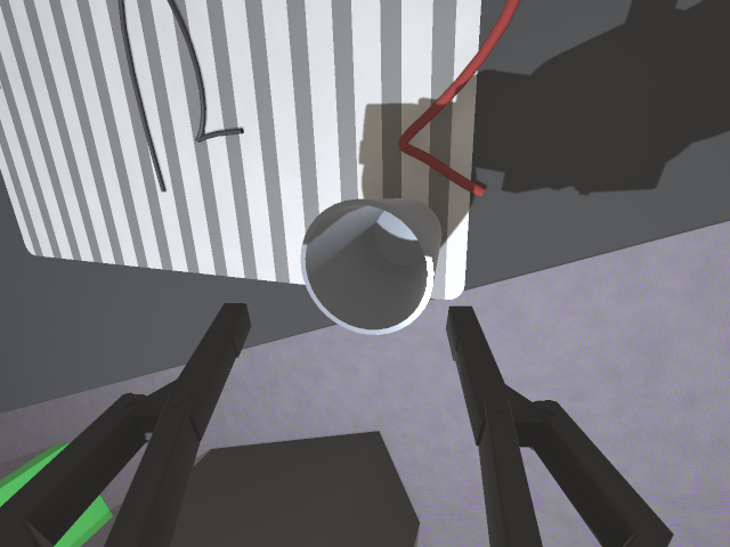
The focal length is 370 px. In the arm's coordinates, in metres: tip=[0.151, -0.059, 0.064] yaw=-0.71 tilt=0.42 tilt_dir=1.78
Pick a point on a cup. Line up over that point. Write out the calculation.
Cup: pixel (372, 262)
Spot straight below the gripper: (416, 244)
Error right in the picture ≈ -0.028 m
Error up in the picture ≈ -0.011 m
Picture right, in the arm's axes = (cos(yaw), sin(yaw)) = (cos(-0.71), sin(-0.71)) = (0.758, -0.652)
Picture up, in the arm's axes = (-sin(yaw), cos(yaw)) = (0.652, 0.758)
Move = error right × picture right + error up × picture up = -0.028 × (0.758, -0.652) + (-0.011) × (0.652, 0.758) = (-0.028, 0.010) m
Target = tip + move = (0.151, -0.059) + (-0.028, 0.010) = (0.123, -0.049) m
Distance to move = √((-0.028)² + 0.010²) = 0.030 m
Lined up before moving (within 0.02 m)? 0.030 ≥ 0.02, so no
